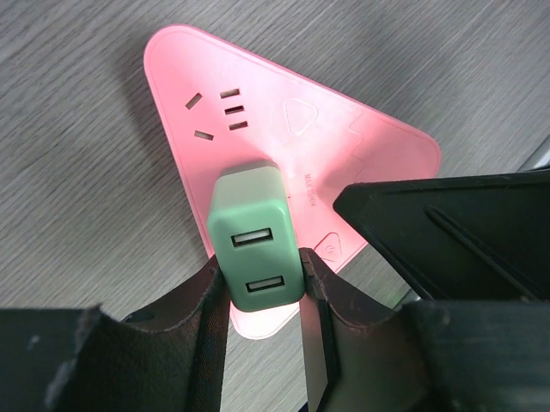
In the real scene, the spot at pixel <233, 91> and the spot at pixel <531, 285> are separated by 12 cm, point to point.
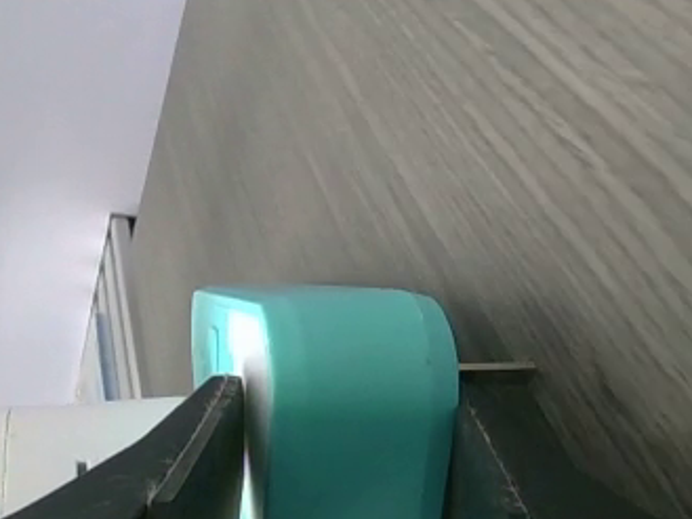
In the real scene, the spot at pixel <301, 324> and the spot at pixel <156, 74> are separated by 40 cm, point to point.
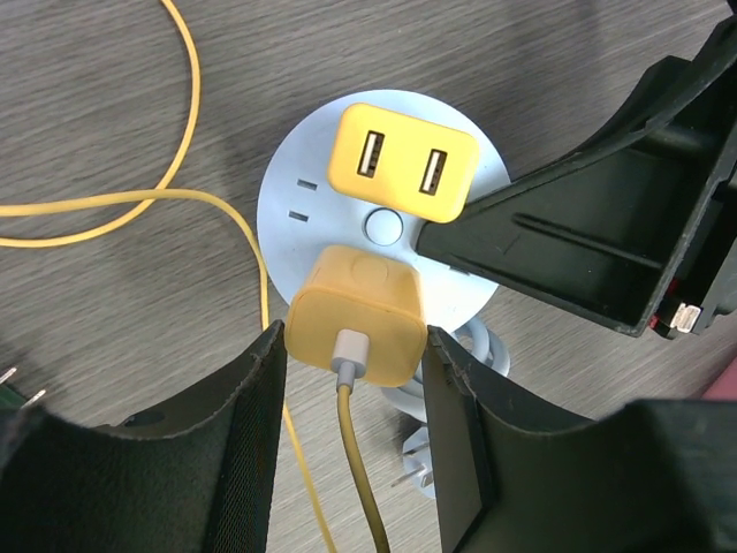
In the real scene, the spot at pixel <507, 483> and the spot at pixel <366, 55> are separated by 19 cm, point to point.
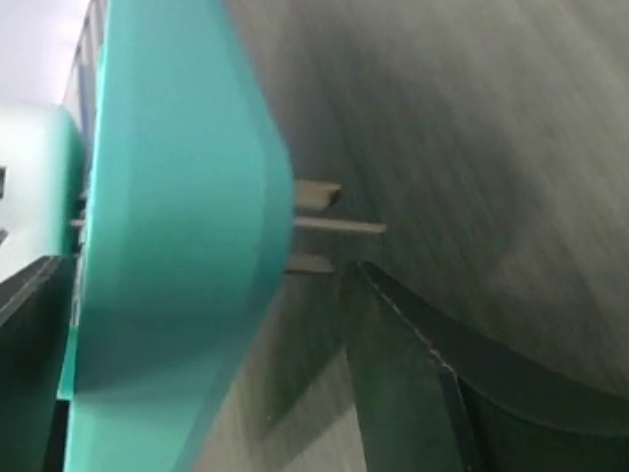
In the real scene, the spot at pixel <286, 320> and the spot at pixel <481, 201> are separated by 8 cm, point to point.
